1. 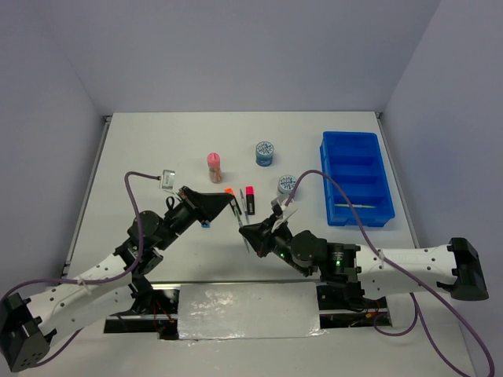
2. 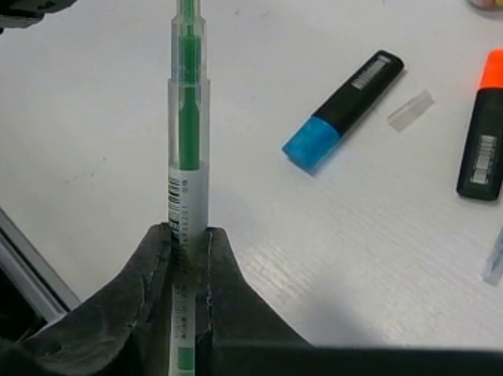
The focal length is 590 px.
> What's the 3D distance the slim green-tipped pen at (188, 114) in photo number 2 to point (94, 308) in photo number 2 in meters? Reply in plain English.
Measured point to point, the slim green-tipped pen at (188, 114) in photo number 2 and point (94, 308) in photo number 2 are 0.053 m apart.
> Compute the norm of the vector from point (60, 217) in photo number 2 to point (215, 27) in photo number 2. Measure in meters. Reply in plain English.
The distance separating point (60, 217) in photo number 2 and point (215, 27) in photo number 2 is roughly 0.209 m.
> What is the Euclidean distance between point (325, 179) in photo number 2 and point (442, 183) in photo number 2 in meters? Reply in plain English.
In the real scene, point (325, 179) in photo number 2 and point (442, 183) in photo number 2 are separated by 0.075 m, point to point.
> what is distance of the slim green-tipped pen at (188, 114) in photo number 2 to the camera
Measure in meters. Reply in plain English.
The depth of the slim green-tipped pen at (188, 114) in photo number 2 is 0.129 m.
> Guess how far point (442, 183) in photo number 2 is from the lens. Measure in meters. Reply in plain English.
The distance from the camera to point (442, 183) in photo number 2 is 0.373 m.
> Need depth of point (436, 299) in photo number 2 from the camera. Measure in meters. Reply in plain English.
The depth of point (436, 299) in photo number 2 is 0.341 m.
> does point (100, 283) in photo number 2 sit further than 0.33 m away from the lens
yes
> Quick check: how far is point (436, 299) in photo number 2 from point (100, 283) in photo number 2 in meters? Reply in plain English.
A straight line from point (436, 299) in photo number 2 to point (100, 283) in photo number 2 would be 0.226 m long.
